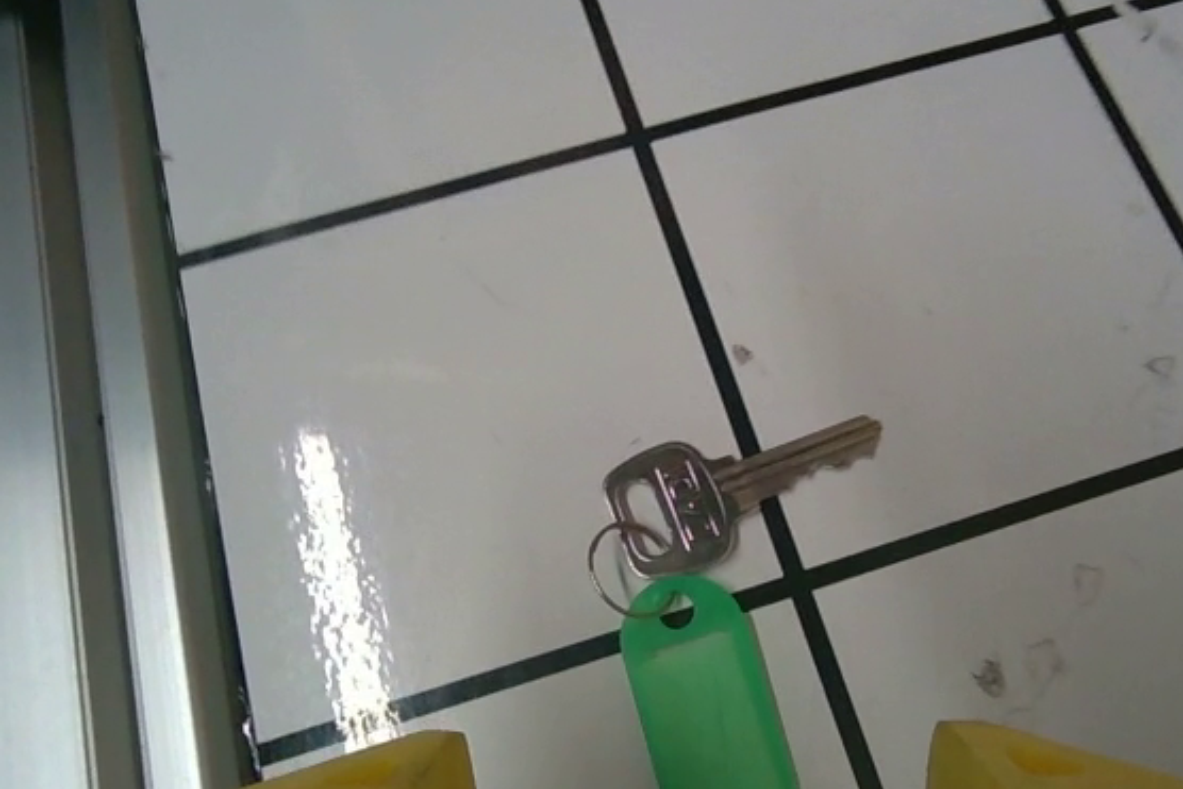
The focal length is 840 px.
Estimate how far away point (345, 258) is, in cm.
17.0
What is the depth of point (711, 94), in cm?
18.1
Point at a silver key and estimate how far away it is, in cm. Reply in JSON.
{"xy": [703, 494], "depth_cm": 15.5}
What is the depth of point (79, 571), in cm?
15.0
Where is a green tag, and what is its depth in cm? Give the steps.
Location: (696, 675)
Edge pixels: (645, 739), (776, 703)
Size in the image = √((776 - 645)² + (739 - 703)²) = 136 px
Physical size ≈ 2.3 cm
Distance = focal length × physical size / size in the image = 840 × 2.3 / 136 = 14.2 cm
